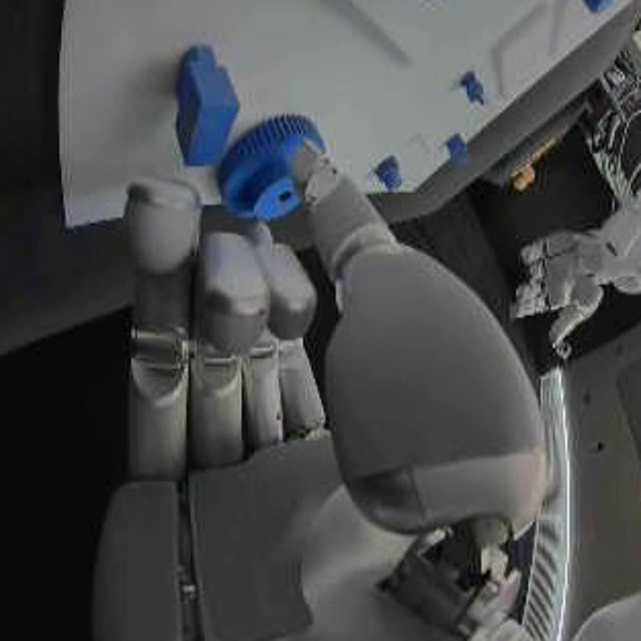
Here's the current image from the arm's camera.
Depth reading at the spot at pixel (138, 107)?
0.071 m

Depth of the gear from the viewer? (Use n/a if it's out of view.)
0.121 m

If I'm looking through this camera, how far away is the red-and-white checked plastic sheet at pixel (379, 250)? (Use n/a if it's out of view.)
n/a

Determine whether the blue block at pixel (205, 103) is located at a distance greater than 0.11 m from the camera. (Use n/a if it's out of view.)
no

